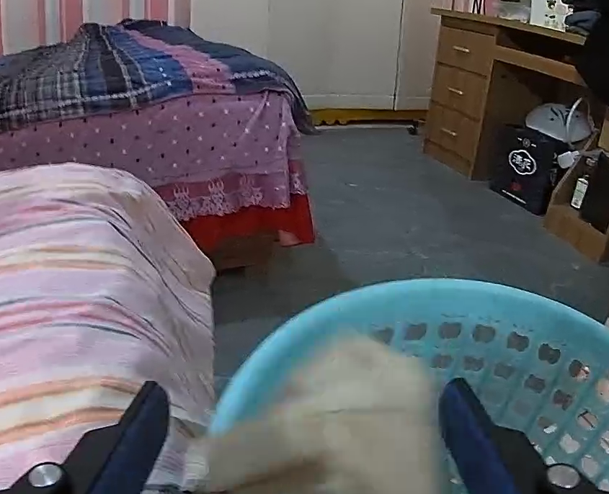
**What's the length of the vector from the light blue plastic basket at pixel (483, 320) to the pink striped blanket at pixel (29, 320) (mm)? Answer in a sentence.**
The light blue plastic basket at pixel (483, 320) and the pink striped blanket at pixel (29, 320) are 263 millimeters apart.

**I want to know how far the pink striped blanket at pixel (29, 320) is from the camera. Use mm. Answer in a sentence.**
From the lens, the pink striped blanket at pixel (29, 320) is about 205 millimeters away.

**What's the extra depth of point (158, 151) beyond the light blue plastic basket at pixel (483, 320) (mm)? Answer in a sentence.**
The additional distance from the camera to point (158, 151), beyond the light blue plastic basket at pixel (483, 320), is 568 millimeters.

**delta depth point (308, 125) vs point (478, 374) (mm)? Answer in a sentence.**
Seen from the camera, point (308, 125) lies further off than point (478, 374) by about 693 millimeters.

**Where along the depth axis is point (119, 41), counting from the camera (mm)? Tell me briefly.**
In camera coordinates, point (119, 41) has a depth of 1486 millimeters.

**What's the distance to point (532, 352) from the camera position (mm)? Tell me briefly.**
Point (532, 352) is at a depth of 249 millimeters.

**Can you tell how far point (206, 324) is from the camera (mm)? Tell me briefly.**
The camera sees point (206, 324) at a depth of 447 millimeters.

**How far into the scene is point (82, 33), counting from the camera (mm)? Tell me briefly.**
Point (82, 33) sits 2114 millimeters from the camera.

